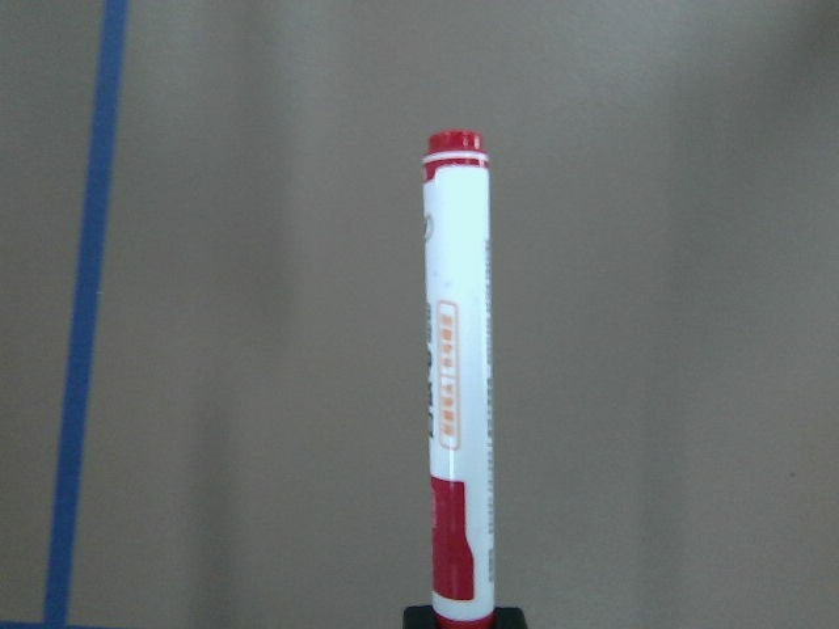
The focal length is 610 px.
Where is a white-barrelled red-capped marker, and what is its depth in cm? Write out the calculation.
Location: (455, 189)
Edges: (428, 380), (490, 378)
Span in pixels = sqrt((490 - 428)^2 + (380 - 378)^2) = 62 px
Physical span: about 1.3 cm
Distance = focal length * physical span / span in pixels = 610 * 1.3 / 62 = 12.8 cm
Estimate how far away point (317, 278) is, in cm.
27.7
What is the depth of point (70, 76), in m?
0.262
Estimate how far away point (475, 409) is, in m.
0.127
